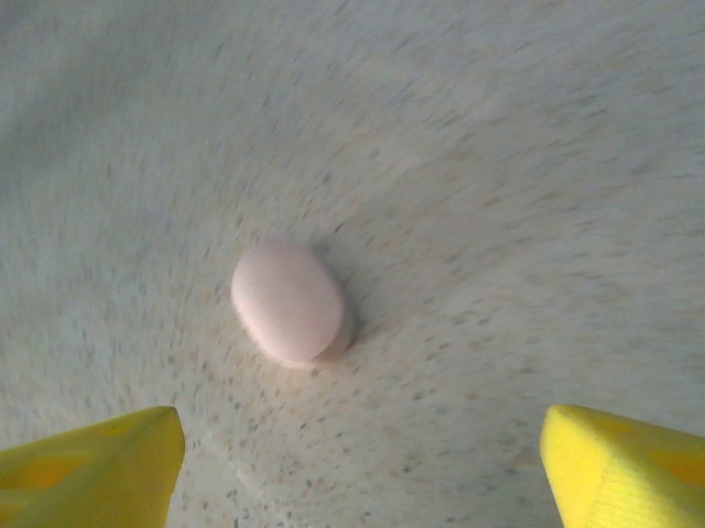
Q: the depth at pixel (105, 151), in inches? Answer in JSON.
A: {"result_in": 11.2}
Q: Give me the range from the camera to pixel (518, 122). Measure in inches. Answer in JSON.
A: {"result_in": 7.7}
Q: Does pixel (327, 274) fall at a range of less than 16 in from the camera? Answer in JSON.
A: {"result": true}
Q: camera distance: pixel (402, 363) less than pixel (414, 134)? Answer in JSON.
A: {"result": true}
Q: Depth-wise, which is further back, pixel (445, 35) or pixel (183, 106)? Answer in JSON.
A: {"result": "pixel (183, 106)"}
